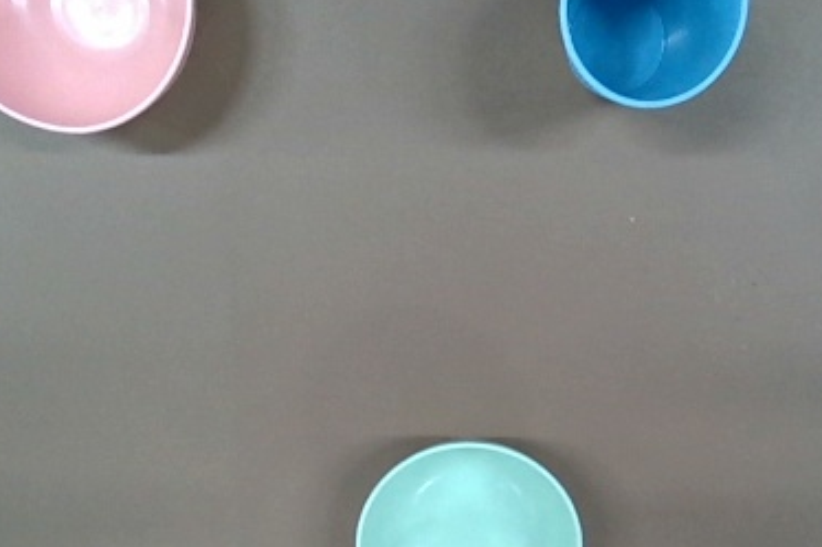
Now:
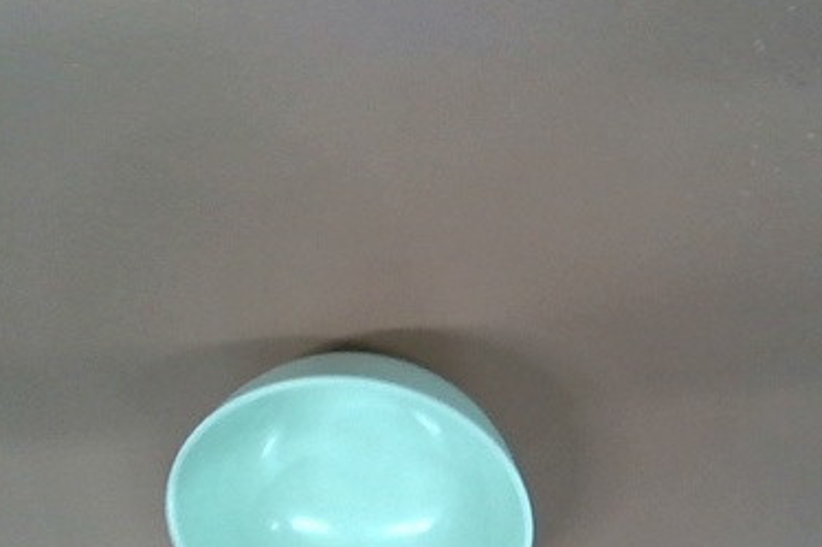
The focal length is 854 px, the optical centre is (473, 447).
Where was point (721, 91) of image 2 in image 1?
[699, 319]
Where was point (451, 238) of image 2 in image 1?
[545, 384]
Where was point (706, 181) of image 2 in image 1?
[690, 366]
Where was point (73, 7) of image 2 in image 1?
[367, 240]
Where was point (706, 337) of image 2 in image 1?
[687, 460]
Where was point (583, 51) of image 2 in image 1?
[629, 292]
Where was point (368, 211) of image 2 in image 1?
[500, 364]
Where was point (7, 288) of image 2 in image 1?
[275, 386]
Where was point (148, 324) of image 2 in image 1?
[353, 418]
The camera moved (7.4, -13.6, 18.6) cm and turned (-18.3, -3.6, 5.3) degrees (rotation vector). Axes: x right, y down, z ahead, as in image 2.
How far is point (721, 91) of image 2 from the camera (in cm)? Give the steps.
In image 1: (699, 319)
Lens distortion: small
Without the rotation = (699, 319) rotated by (18.3, 3.6, -5.3) degrees = (759, -18)
Parallax in y = -18 - 91 = -109 px
Pixels from centre = -18 - 447 = -465 px
Depth = (focal length × move down - pixels from centre × move ahead) / parallax = (854 × (-13.6) - (-465) × 18.6) / (-109) = (-11614.4 - (-8649)) / (-109) = -2965.4 / (-109) = 27.2 cm
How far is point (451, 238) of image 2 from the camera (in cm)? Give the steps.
In image 1: (545, 384)
Lens distortion: small
Without the rotation = (545, 384) rotated by (18.3, 3.6, -5.3) degrees = (588, 82)
Parallax in y = 82 - 238 = -156 px
Pixels from centre = 82 - 447 = -365 px
Depth = (focal length × move down - pixels from centre × move ahead) / parallax = (854 × (-13.6) - (-365) × 18.6) / (-156) = (-11614.4 - (-6789)) / (-156) = -4825.4 / (-156) = 30.9 cm
